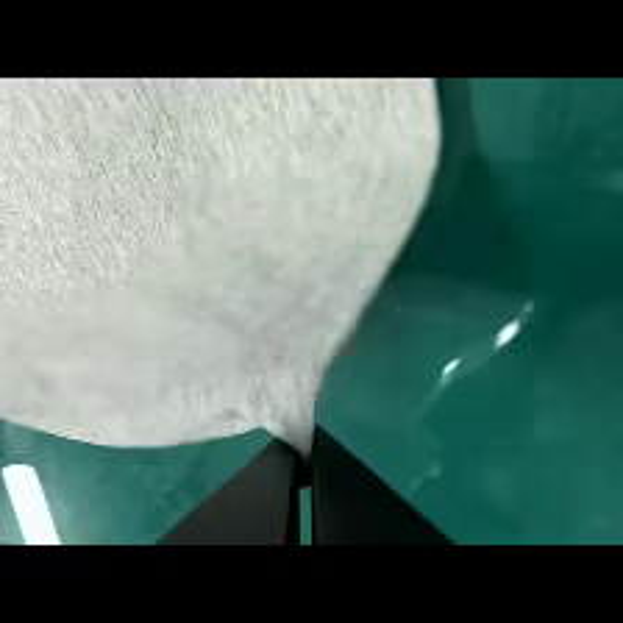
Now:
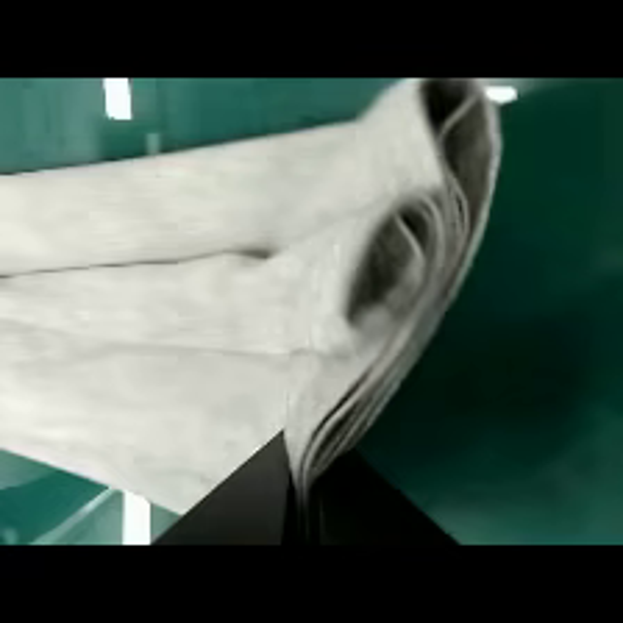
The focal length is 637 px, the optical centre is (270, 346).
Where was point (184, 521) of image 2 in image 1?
on the gripper
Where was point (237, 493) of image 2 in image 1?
on the gripper
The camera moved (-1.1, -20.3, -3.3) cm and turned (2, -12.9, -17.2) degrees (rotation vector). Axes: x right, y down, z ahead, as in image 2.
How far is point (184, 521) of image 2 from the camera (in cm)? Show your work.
Match in image 1: it moves with the camera, so can't triangulate
Depth ≈ 11.3 cm
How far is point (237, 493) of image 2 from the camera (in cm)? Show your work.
Match in image 1: it moves with the camera, so can't triangulate
Depth ≈ 12.3 cm
